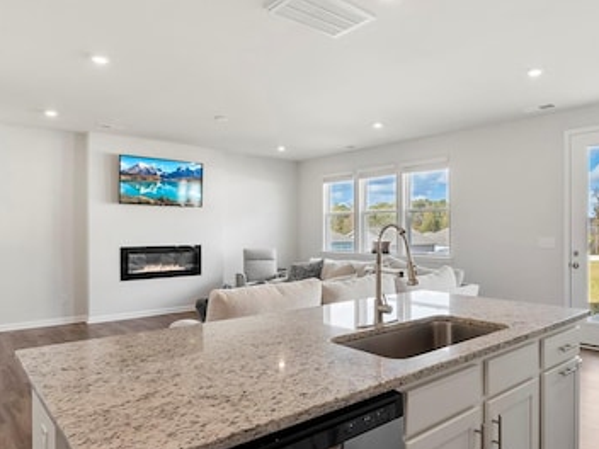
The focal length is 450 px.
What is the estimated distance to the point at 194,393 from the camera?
4.12ft

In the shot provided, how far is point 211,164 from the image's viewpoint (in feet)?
25.6

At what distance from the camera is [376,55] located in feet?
11.1

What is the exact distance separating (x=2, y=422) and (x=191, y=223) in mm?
4269

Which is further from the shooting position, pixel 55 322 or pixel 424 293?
pixel 55 322

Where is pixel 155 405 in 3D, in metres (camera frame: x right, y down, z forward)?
(-0.34, 0.44, 1.19)

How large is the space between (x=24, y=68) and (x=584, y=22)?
4.36 m

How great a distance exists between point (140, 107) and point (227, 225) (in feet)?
10.3

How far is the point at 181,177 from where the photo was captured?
741cm

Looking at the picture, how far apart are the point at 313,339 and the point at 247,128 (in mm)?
4789

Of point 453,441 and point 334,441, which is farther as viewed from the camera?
point 453,441

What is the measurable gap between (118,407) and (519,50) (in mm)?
3319

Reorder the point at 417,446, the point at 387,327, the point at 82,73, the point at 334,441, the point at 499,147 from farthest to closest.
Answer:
the point at 499,147, the point at 82,73, the point at 387,327, the point at 417,446, the point at 334,441

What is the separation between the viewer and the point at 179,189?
7.40m

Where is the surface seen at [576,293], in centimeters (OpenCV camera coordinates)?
(299, 75, 443)

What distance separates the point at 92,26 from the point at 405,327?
282 cm

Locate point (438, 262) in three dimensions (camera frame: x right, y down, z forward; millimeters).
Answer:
(1982, 541, 6122)

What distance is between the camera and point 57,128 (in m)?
6.69

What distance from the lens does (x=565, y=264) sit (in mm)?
4509

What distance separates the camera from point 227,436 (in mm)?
981

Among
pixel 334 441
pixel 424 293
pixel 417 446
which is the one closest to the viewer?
pixel 334 441

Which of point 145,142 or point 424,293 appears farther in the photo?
point 145,142

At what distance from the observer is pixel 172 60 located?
149 inches
